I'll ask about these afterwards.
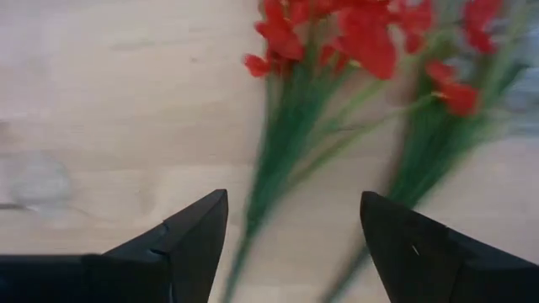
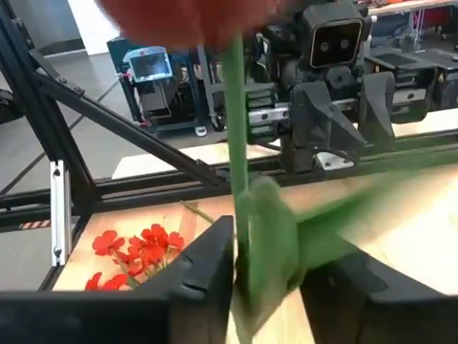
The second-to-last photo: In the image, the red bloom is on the right.
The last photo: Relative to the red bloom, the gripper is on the right.
